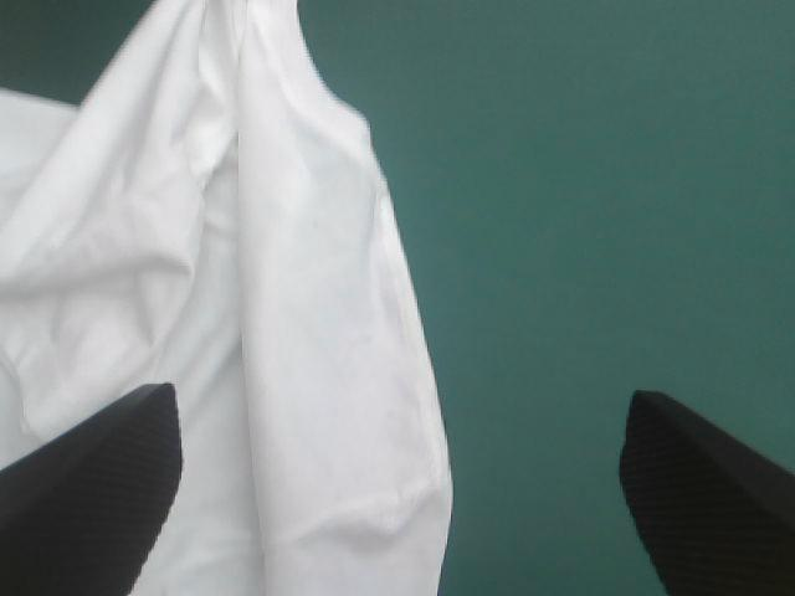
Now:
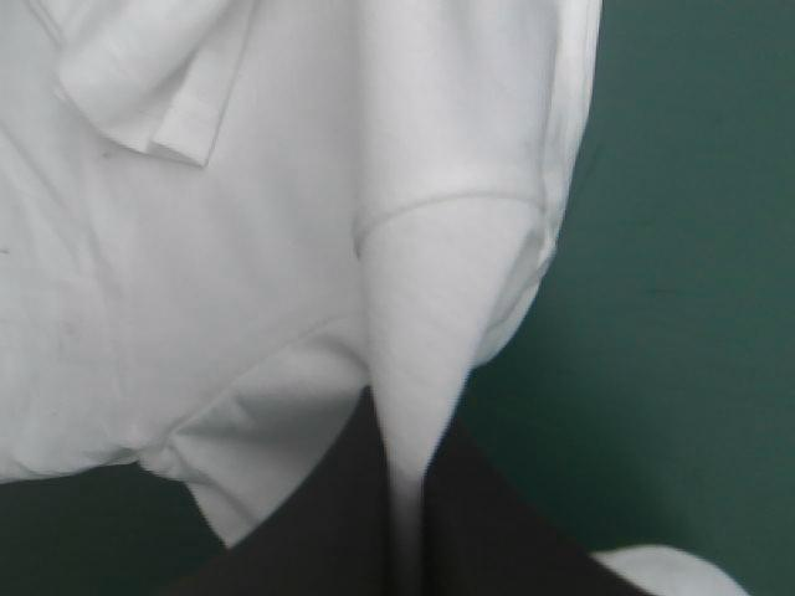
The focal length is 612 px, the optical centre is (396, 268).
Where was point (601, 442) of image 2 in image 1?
out of view
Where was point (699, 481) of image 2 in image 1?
out of view
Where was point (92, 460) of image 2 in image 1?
out of view
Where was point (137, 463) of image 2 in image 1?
out of view
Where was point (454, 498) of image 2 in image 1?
on the gripper
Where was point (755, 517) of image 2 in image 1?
out of view
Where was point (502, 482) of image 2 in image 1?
on the gripper
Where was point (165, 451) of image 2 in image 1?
out of view
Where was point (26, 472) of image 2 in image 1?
out of view
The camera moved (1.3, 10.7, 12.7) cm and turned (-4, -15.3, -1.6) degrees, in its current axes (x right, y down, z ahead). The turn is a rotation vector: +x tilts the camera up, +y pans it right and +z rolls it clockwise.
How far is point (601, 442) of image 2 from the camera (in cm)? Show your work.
Match in image 1: out of view, so can't triangulate
Depth by eye ≈ 19.8 cm
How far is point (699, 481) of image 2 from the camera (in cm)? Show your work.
Match in image 1: out of view, so can't triangulate
Depth by eye ≈ 19.2 cm
